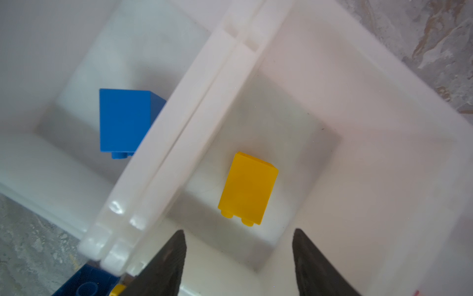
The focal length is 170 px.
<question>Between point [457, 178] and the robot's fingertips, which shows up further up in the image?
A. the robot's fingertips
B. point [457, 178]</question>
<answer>B</answer>
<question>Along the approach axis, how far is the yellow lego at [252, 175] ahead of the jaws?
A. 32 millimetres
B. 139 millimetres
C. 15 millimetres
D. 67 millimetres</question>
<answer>A</answer>
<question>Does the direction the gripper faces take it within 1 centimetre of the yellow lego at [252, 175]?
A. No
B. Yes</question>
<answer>A</answer>
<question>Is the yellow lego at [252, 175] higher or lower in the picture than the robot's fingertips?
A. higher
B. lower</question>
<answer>A</answer>
